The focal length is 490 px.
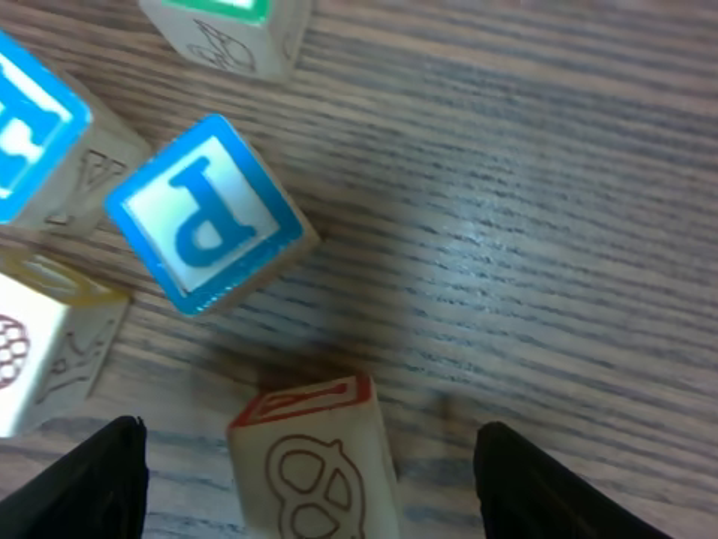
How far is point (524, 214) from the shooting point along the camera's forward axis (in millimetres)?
122

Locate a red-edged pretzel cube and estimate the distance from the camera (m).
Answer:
(305, 448), 0.091 m

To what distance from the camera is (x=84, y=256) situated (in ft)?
0.40

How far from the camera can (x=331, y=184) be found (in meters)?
0.12

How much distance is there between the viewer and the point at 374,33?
0.12 metres

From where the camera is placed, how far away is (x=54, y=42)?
12.3cm

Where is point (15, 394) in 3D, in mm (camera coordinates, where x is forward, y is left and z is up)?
(91, 68, -25)

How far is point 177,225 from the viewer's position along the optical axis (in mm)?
91

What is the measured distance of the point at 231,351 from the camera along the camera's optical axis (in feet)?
0.40

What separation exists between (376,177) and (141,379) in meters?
0.08

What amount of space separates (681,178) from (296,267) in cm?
9.5

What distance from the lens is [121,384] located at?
0.12 m

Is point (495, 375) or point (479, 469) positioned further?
point (495, 375)

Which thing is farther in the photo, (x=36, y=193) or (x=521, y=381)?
(x=521, y=381)

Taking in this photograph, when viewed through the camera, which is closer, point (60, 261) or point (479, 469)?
point (479, 469)

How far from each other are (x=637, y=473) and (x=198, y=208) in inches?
4.67

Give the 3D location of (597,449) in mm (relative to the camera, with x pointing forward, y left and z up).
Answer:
(121, -57, -43)

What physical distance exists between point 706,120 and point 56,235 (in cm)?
16.5
